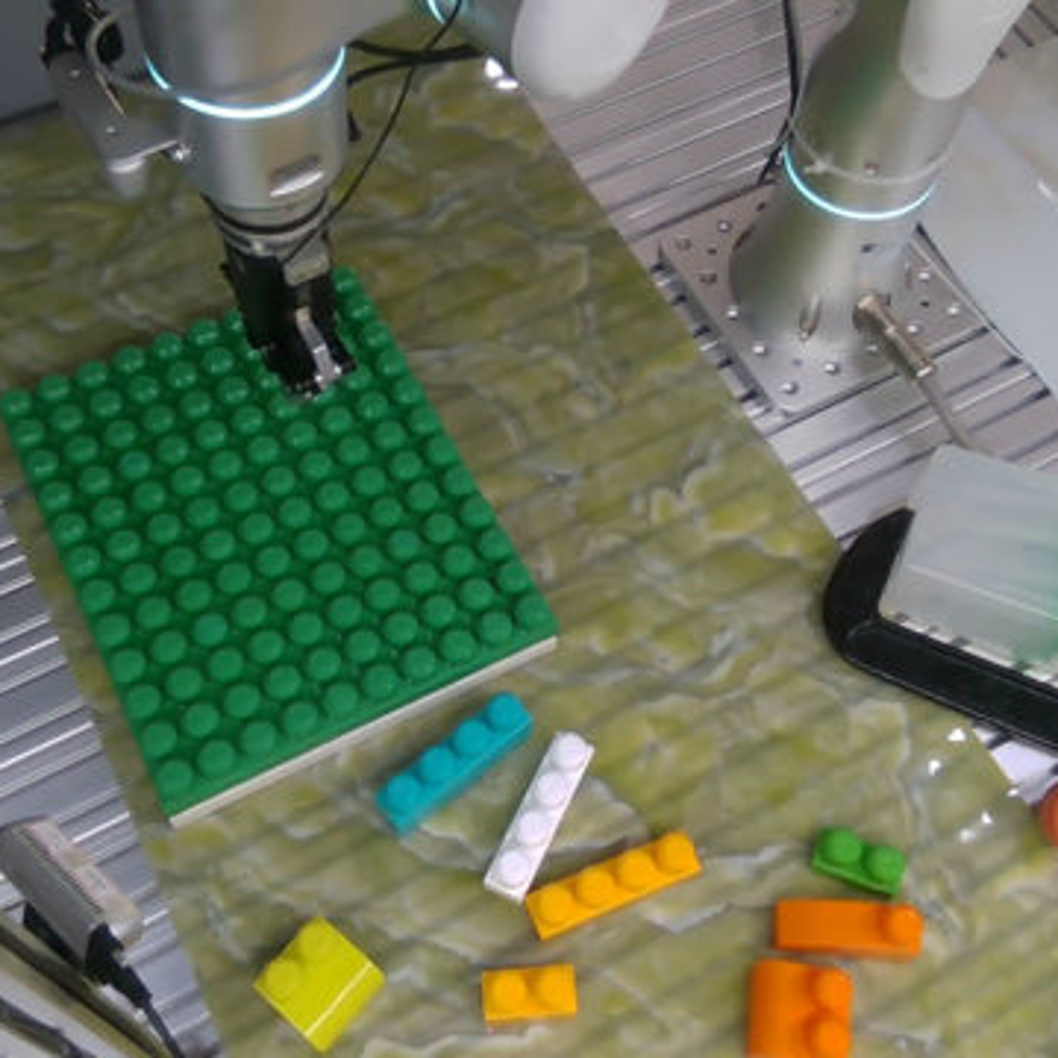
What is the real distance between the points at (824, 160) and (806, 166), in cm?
2.3
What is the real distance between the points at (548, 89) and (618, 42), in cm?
4.1
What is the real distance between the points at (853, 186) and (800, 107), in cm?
7.5
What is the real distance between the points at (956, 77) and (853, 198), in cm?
13.0
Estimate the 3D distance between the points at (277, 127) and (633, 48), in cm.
18.5
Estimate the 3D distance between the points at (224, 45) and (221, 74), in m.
0.019
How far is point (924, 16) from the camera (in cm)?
88.8
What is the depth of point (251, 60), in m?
0.646
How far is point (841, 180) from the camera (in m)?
1.056
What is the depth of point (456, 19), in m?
0.655
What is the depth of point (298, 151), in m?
0.712
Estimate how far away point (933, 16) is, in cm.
88.5
